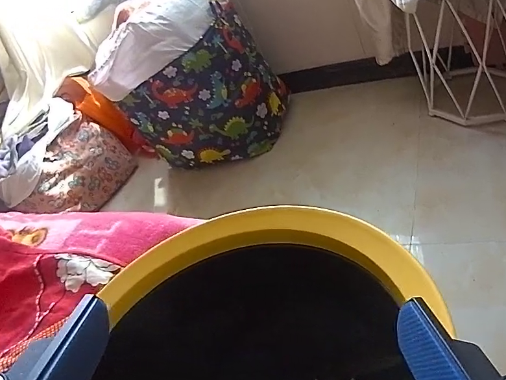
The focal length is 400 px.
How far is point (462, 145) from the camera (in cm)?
98.8
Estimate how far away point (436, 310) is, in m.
0.180
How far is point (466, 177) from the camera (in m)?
0.908
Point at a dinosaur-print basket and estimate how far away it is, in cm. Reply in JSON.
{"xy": [218, 102], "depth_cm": 121.7}
